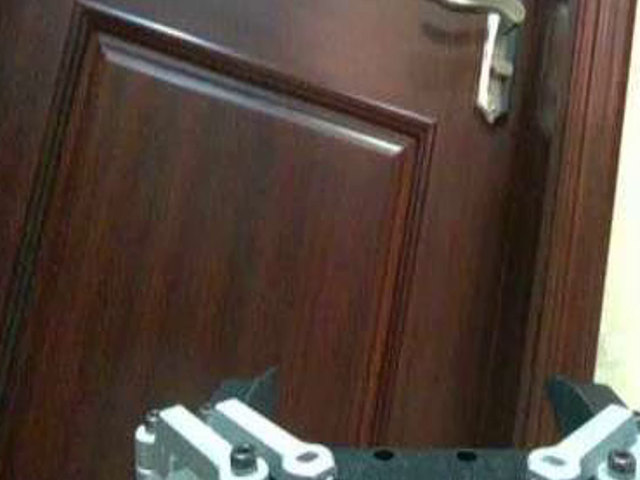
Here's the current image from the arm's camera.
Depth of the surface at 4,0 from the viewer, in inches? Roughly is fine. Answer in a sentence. The distance from the camera to the surface at 4,0 is 27 inches.
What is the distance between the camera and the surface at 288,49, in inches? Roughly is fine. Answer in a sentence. By my estimate, the surface at 288,49 is 28 inches from the camera.
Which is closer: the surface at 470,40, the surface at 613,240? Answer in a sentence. Of the surface at 470,40 and the surface at 613,240, the camera is closer to the surface at 613,240.
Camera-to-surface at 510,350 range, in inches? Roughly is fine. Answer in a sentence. The surface at 510,350 lies at roughly 25 inches from the camera.
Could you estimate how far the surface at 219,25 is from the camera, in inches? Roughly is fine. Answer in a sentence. Relative to the camera, the surface at 219,25 sits at a depth of 28 inches.
